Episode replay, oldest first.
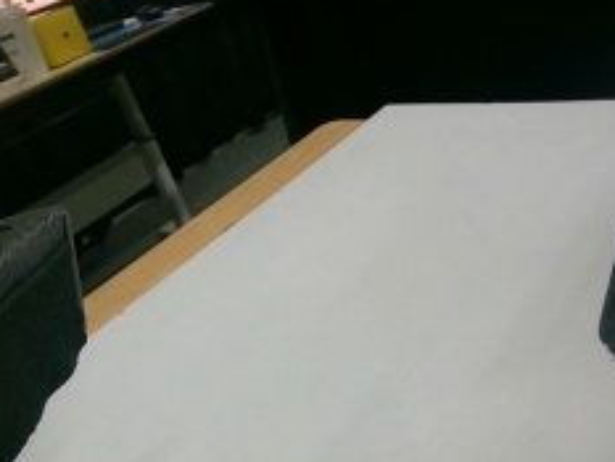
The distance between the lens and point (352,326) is 36.5 cm.
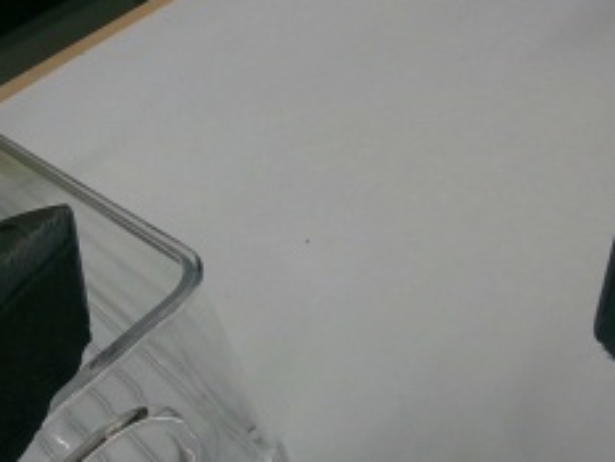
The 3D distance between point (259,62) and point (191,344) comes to 21.3 cm.
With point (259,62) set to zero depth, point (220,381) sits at -17.3 cm.
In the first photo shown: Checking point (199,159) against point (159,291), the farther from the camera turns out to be point (199,159).
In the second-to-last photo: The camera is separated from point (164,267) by 54.2 cm.
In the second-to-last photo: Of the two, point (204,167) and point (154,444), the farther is point (204,167).
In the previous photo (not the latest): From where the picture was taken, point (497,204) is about 43.7 cm away.
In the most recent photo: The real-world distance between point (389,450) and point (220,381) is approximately 5.8 cm.
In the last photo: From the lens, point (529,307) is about 17.1 cm away.
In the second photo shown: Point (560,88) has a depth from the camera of 25.3 cm.
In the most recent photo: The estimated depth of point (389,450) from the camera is 14.8 cm.
